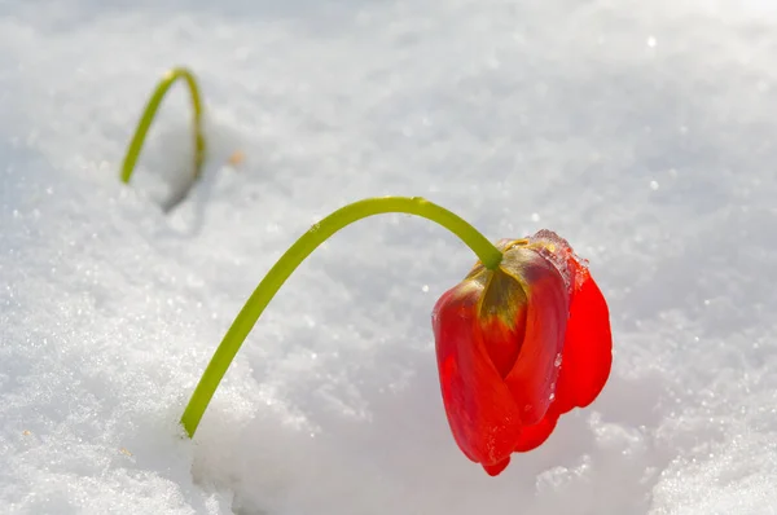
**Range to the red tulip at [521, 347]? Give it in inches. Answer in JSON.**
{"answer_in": 16.8}

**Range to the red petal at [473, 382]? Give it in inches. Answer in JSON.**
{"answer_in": 16.7}

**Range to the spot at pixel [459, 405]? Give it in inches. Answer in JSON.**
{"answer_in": 16.9}

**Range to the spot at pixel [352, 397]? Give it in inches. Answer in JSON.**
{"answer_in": 20.1}

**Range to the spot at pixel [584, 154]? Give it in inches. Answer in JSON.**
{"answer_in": 23.0}

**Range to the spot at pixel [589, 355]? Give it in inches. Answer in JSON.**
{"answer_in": 17.4}

